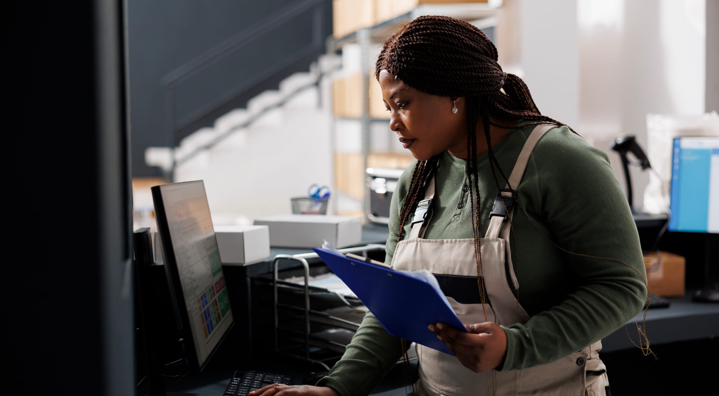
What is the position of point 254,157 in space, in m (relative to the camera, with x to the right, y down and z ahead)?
(-1.20, -0.46, 6.62)

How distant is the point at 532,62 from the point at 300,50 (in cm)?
505

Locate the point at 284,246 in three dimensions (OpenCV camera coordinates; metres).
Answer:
(-0.24, 0.15, 1.83)

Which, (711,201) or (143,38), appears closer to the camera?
(711,201)

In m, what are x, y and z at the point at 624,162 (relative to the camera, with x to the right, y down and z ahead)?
(1.13, -0.15, 2.46)

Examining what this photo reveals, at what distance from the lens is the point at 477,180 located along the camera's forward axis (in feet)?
3.62

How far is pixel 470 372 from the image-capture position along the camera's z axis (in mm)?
1079

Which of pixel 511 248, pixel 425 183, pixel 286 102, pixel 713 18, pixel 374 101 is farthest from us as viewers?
pixel 286 102

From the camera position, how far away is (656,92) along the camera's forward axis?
10.0 ft

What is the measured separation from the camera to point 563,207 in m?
0.99

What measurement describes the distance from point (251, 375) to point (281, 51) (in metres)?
6.59

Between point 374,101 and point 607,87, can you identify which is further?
point 374,101

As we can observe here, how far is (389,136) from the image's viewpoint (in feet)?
13.2

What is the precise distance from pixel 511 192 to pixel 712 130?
5.41 ft

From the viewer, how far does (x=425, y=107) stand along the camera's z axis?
3.50 ft

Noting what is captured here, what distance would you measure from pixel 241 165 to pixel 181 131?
0.98 metres

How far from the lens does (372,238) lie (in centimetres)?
202

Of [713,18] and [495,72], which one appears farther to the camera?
[713,18]

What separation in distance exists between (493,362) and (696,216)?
1583 millimetres

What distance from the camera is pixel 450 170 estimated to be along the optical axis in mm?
1214

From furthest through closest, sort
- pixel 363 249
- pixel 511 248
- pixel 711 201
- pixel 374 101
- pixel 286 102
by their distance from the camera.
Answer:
pixel 286 102 → pixel 374 101 → pixel 711 201 → pixel 363 249 → pixel 511 248

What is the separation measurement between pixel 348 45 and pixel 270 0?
3.00 m

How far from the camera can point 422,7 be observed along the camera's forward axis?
295cm
